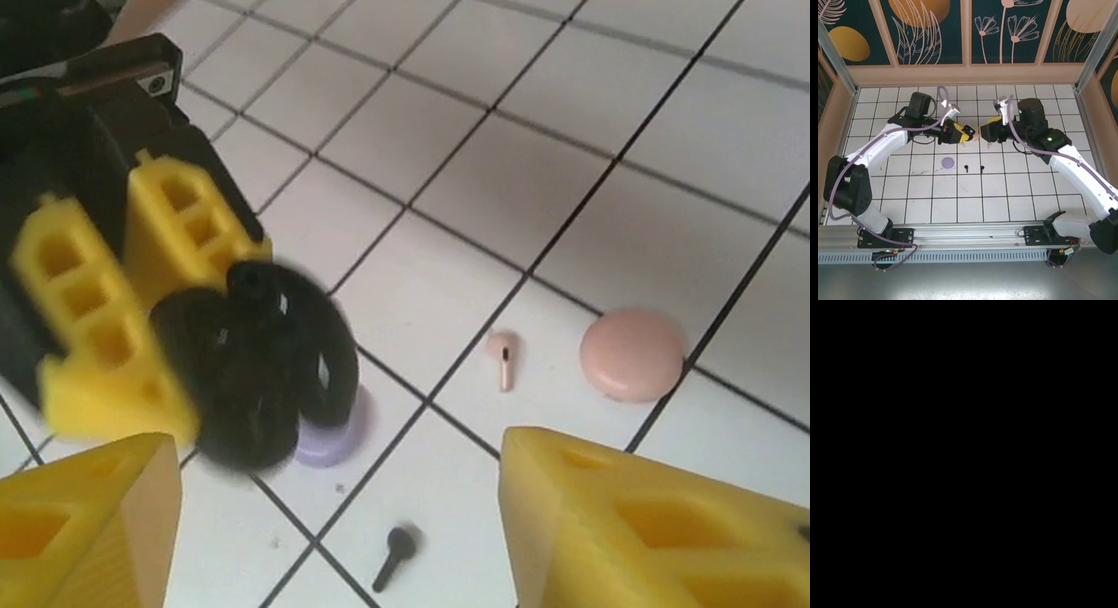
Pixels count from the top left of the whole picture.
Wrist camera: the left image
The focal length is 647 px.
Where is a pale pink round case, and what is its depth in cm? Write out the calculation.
Position in the image: (631, 354)
Opposite edges: (618, 399), (645, 310)
Apparent span = √((645 - 618)² + (399 - 310)²) = 93 px
Physical span ≈ 5.1 cm
Depth = focal length × physical span / apparent span = 647 × 5.1 / 93 = 35.5 cm
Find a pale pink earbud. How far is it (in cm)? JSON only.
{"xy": [503, 357], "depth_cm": 36.7}
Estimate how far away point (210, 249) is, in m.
0.166
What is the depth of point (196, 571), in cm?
37.0
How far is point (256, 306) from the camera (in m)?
0.156
